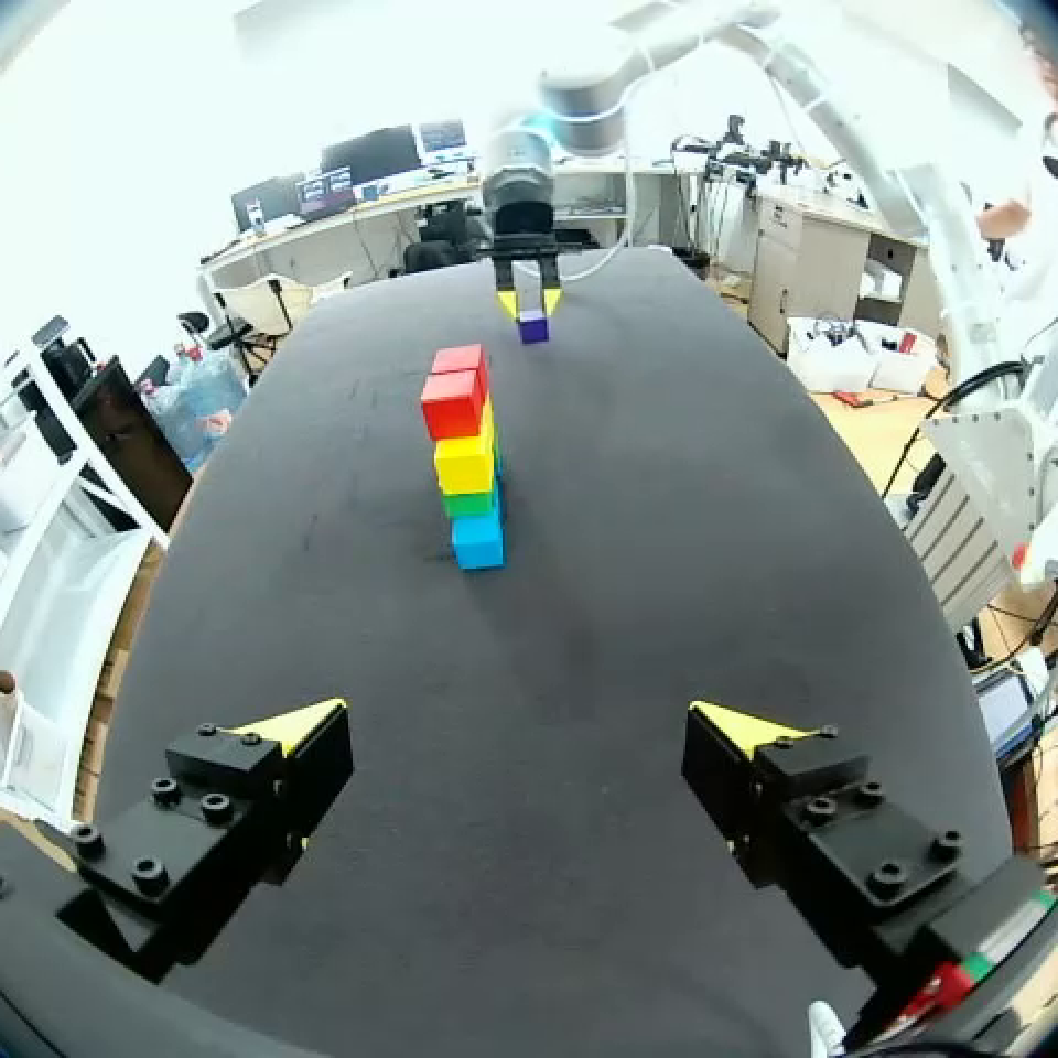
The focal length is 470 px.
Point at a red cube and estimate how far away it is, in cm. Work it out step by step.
Location: (452, 397)
Edge pixels: (422, 409), (483, 401)
Size in the image = √((483 − 422)² + (409 − 401)²) = 62 px
Real size ≈ 3.5 cm
Distance from the camera = focal length × real size ÷ size in the image = 470 × 3.5 ÷ 62 = 26.5 cm
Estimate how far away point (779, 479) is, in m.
0.343
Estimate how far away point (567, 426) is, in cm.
41.0
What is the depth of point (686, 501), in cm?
34.0
